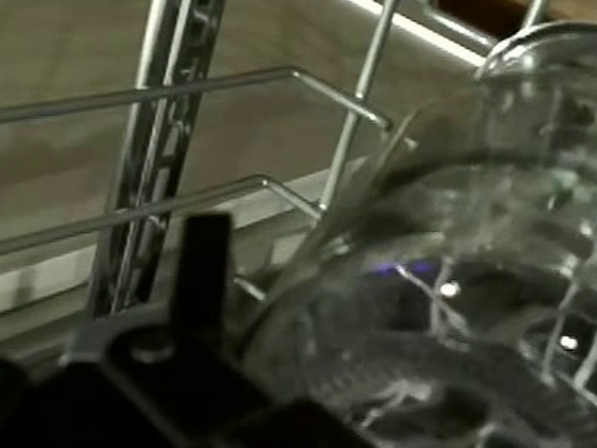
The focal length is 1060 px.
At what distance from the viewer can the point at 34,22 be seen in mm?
622

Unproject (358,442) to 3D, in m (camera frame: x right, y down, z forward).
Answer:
(0.005, 0.019, 0.096)

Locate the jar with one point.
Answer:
(525, 276)

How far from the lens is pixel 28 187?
46.5 centimetres

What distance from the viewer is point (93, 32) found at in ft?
2.076

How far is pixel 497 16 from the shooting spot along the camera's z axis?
95.0 cm

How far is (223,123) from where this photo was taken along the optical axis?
22.33 inches

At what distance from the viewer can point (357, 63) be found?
27.43 inches

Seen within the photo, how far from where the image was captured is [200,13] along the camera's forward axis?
12.47 inches

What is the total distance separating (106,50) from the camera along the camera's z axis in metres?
0.613
